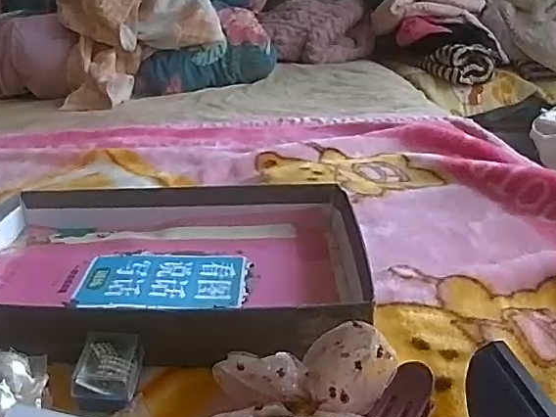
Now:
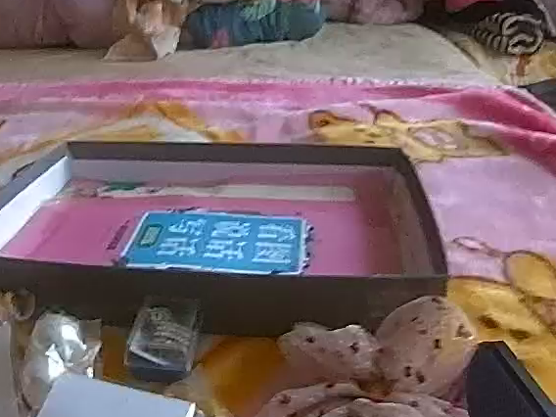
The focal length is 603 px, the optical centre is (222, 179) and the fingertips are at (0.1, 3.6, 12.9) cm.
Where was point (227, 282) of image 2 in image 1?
[168, 318]
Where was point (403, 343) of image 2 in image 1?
[327, 366]
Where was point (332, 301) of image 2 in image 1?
[264, 331]
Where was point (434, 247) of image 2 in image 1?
[363, 275]
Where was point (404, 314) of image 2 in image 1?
[329, 339]
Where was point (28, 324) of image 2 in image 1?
out of view
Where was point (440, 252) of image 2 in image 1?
[368, 280]
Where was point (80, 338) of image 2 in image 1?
[29, 372]
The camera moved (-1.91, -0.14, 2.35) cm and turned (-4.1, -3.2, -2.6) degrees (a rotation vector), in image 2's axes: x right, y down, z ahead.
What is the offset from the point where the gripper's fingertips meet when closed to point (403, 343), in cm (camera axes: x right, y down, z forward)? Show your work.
Match in image 1: (327, 366)
Lens distortion: too large to triangulate
Depth ≈ 25.7 cm
Right of the camera ≈ 8.2 cm
Down from the camera ≈ 7.4 cm
Offset = (right, down, depth) - fingertips = (8.2, 7.4, 25.7) - (0.1, 3.6, 12.9) = (8.1, 3.8, 12.8) cm
Between the fingers? no
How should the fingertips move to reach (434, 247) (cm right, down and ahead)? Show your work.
Match in image 1: (363, 275)
Lens distortion: too large to triangulate
Depth ≈ 34.0 cm
Right of the camera ≈ 12.5 cm
Down from the camera ≈ 4.0 cm
Offset = (right, down, depth) - fingertips = (12.5, 4.0, 34.0) - (0.1, 3.6, 12.9) = (12.4, 0.4, 21.1) cm
Between the fingers? no
